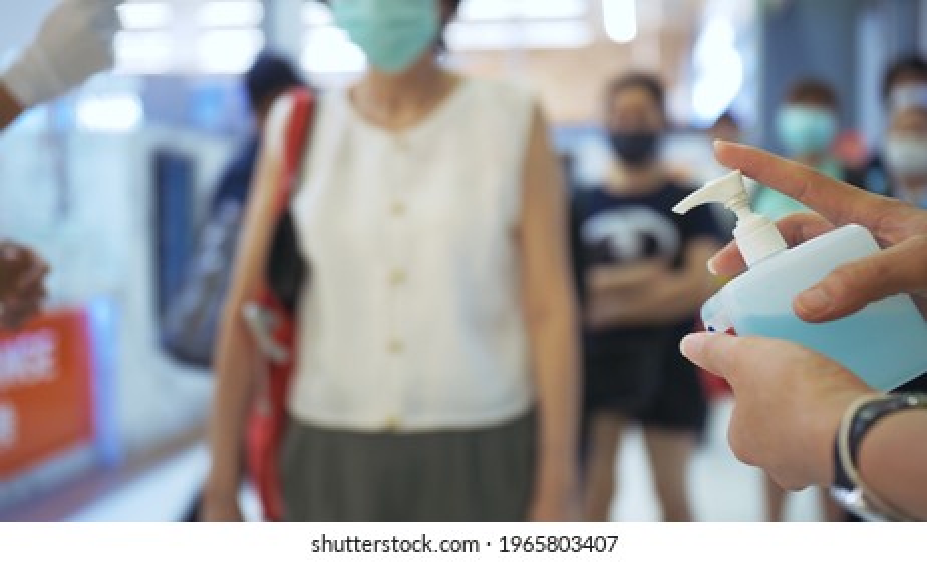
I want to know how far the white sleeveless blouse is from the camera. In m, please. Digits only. 2.78
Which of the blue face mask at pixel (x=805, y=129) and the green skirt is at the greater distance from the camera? blue face mask
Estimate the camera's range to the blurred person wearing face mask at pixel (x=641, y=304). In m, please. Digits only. 4.04
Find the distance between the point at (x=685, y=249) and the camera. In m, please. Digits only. 3.90
